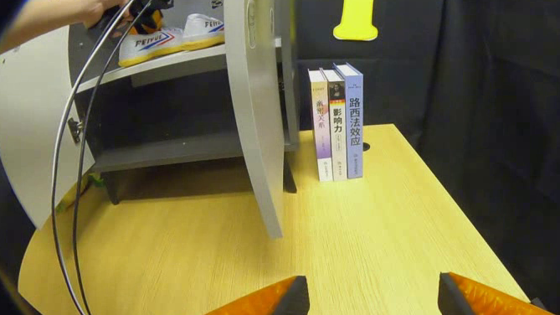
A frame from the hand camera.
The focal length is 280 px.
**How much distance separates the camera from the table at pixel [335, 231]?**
About 17.1 in.

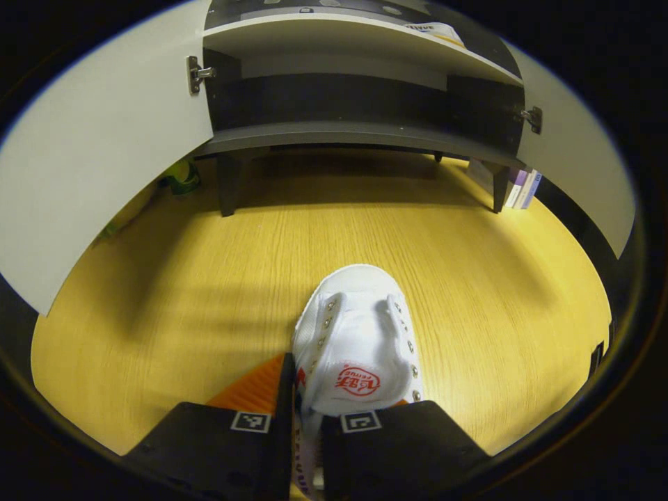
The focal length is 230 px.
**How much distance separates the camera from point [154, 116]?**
About 3.7 in.

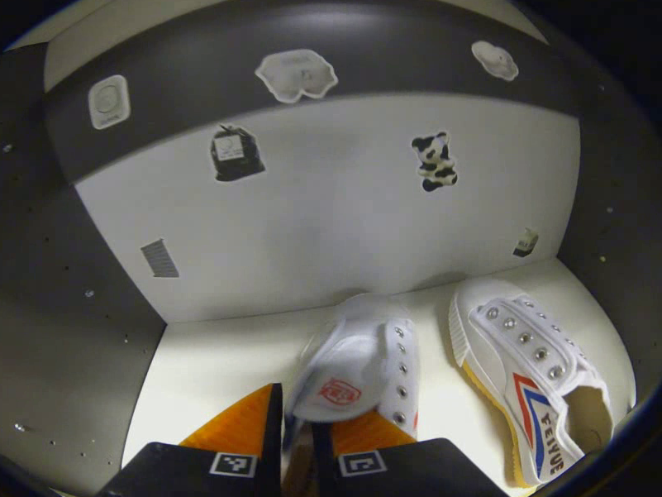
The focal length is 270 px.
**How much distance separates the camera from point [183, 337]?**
About 9.2 in.

